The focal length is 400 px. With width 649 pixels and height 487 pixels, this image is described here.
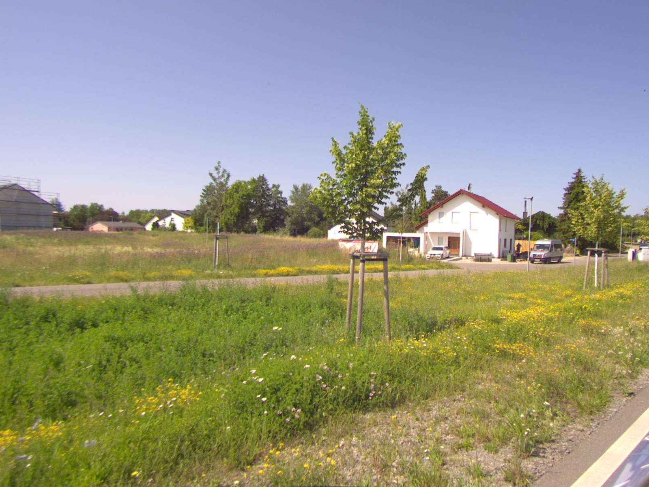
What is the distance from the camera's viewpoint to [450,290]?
14.4m

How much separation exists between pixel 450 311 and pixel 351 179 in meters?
6.58

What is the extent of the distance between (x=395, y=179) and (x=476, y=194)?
48.0m

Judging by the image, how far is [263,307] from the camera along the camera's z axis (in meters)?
9.78

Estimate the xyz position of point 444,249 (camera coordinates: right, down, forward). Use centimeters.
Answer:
(1402, 66, 4649)

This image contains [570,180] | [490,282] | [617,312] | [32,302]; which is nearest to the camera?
[617,312]

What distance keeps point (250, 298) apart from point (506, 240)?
162 ft

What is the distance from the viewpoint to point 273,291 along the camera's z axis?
1275 centimetres

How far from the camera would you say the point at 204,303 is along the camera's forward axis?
10.2 meters

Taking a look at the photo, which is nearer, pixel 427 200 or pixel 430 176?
pixel 430 176

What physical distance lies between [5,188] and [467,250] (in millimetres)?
74031

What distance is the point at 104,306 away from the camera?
29.6ft

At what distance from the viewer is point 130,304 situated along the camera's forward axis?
919cm

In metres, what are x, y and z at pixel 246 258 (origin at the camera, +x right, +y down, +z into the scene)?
(-4.72, 0.87, 24.44)

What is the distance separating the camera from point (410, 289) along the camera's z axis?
1455 centimetres

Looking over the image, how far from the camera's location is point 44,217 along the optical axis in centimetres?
7394

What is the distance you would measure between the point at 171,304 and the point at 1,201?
7663cm

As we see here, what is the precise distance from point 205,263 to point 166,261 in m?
1.76

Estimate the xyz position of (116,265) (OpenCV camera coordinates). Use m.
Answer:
(-9.03, 0.91, 17.75)

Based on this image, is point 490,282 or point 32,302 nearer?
point 32,302

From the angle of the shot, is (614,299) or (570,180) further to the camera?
(570,180)

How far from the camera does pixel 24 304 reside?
8487 mm

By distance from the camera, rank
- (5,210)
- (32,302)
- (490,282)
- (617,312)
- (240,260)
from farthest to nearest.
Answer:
(5,210)
(240,260)
(490,282)
(32,302)
(617,312)
